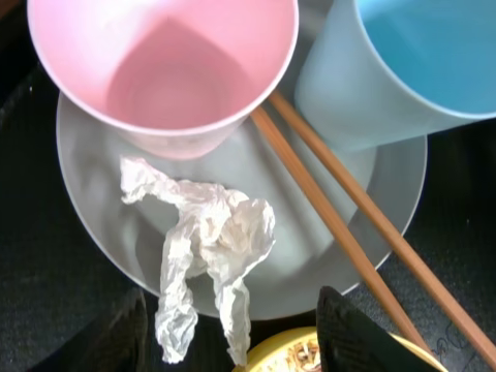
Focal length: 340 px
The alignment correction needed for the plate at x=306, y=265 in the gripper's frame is 39 millimetres to the right and 44 millimetres down.
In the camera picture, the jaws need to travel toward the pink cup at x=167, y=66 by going up.
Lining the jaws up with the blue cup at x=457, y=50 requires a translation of 100 millimetres to the right and 62 millimetres up.
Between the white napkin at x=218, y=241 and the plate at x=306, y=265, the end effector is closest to the white napkin.
